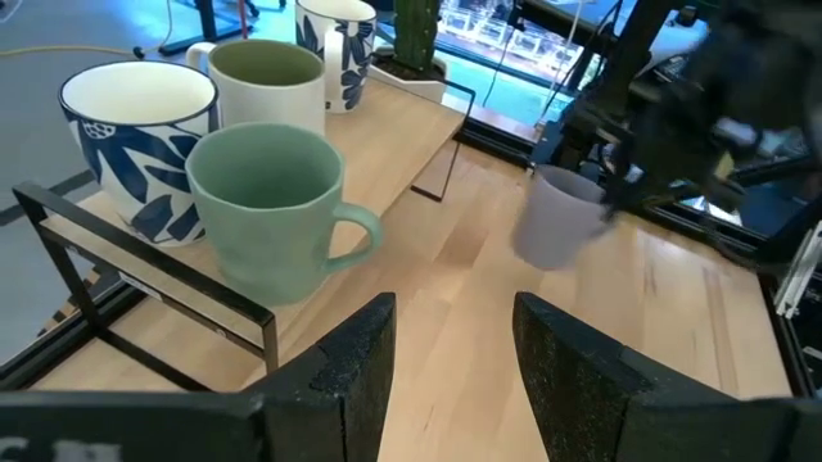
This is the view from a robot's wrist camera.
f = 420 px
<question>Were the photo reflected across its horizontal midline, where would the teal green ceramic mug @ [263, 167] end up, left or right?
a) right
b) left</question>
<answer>b</answer>
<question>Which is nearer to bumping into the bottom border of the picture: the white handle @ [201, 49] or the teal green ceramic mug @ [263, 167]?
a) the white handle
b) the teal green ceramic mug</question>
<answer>b</answer>
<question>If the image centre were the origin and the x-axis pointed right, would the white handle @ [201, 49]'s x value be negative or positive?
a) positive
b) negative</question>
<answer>b</answer>
